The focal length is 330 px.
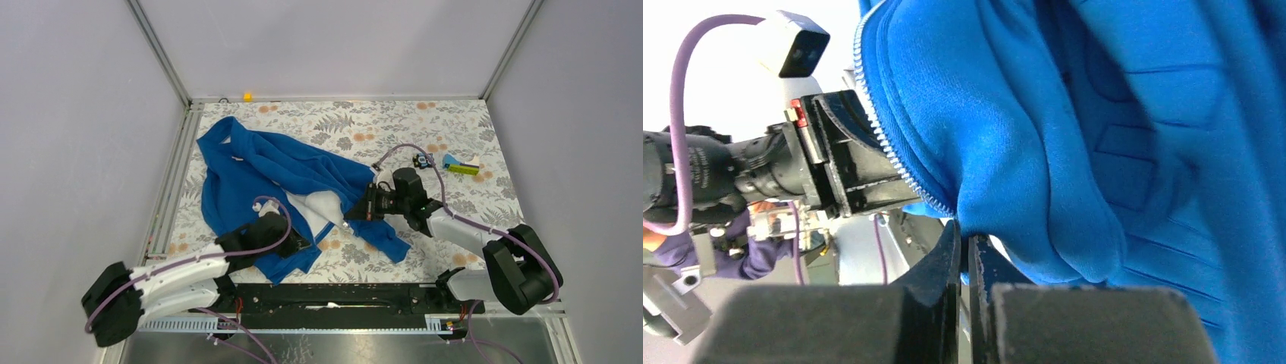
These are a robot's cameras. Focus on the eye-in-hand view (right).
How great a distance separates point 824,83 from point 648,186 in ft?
1.802

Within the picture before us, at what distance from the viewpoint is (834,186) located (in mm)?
264

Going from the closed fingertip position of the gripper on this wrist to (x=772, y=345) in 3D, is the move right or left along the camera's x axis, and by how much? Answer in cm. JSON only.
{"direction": "left", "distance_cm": 1.8}

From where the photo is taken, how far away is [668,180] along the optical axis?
0.707ft

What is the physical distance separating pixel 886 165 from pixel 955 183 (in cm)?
14.4

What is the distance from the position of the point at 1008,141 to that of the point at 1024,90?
0.022 m

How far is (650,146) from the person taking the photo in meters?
0.210

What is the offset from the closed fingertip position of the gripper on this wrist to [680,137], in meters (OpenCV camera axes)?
(-0.190, -0.050, 0.066)

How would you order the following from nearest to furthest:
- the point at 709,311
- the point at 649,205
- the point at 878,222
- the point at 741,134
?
1. the point at 649,205
2. the point at 878,222
3. the point at 741,134
4. the point at 709,311

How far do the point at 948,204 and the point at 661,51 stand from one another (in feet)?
2.235

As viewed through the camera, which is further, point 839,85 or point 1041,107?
point 839,85

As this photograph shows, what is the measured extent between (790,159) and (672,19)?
0.489 m

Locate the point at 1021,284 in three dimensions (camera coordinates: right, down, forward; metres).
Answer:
(0.013, 0.024, 0.080)

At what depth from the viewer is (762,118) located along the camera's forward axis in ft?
2.225

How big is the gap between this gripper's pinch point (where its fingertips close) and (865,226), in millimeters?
541

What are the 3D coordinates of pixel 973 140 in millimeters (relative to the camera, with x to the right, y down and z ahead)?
(2, -18, 127)

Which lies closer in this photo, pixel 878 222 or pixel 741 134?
pixel 878 222

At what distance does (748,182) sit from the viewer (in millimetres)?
271

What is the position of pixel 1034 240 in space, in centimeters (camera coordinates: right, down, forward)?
(2.5, 2.0, 12.4)

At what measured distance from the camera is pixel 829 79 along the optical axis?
0.697m

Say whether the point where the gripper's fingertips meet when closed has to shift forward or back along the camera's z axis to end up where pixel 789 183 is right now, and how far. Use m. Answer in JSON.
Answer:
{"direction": "forward", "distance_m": 0.118}

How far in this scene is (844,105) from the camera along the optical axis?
267 millimetres

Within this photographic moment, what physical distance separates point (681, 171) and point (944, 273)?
0.749 ft

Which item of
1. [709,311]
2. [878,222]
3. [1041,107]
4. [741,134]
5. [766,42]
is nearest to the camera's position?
[1041,107]

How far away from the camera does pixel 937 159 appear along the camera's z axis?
0.439 feet

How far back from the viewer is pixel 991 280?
3.17 inches
